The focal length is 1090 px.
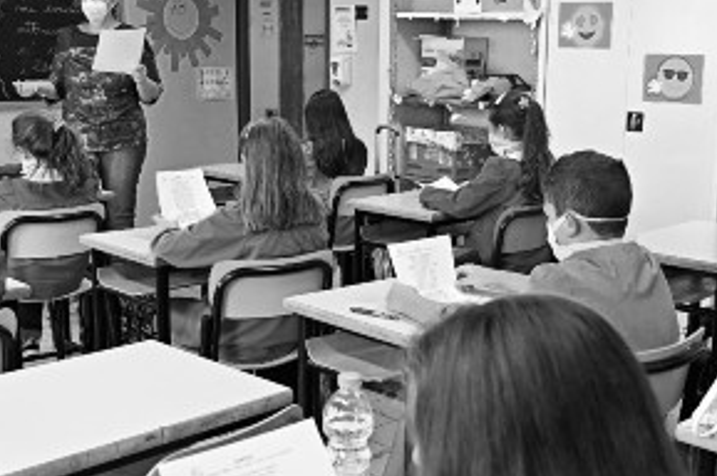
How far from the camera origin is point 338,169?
5028mm

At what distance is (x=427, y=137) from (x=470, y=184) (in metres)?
2.13

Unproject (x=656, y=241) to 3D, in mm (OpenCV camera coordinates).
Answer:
(1066, 14, 3859)

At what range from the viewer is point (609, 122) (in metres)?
5.58

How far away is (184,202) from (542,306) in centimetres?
308

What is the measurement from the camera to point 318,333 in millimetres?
3475

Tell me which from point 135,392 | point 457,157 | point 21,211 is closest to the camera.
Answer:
point 135,392

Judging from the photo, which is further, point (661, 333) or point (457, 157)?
point (457, 157)

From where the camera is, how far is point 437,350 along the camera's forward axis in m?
0.88

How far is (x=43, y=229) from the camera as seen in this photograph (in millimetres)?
4085

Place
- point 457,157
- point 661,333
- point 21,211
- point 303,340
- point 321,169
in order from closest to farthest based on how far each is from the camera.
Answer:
point 661,333, point 303,340, point 21,211, point 321,169, point 457,157

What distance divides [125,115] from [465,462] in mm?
5069

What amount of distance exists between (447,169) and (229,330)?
327 centimetres

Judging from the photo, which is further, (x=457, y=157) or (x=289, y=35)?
(x=289, y=35)

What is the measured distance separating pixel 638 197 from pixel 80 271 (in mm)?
2818

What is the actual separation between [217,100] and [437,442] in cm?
784

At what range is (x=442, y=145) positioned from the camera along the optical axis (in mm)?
6474

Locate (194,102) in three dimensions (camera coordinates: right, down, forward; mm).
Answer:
(-1237, -1024, 8380)

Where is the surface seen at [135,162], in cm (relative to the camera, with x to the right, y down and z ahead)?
(-117, -40, 580)

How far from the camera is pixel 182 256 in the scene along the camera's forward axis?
353cm

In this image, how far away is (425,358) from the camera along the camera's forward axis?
894mm

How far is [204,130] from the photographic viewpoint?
334 inches

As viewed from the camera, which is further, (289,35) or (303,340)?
(289,35)
